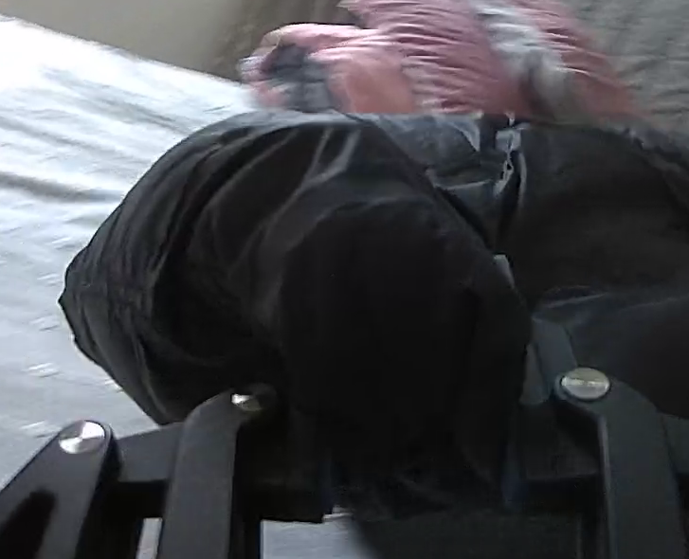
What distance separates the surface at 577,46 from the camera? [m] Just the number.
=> 0.807
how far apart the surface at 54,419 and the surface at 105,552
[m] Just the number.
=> 0.445
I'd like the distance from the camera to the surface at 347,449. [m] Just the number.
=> 0.095
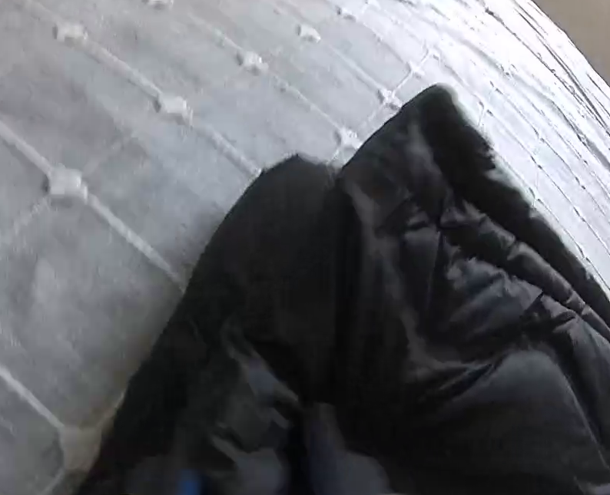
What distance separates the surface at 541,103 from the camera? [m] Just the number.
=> 0.470
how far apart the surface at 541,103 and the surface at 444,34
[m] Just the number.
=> 0.157
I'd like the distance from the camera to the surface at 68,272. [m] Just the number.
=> 0.136
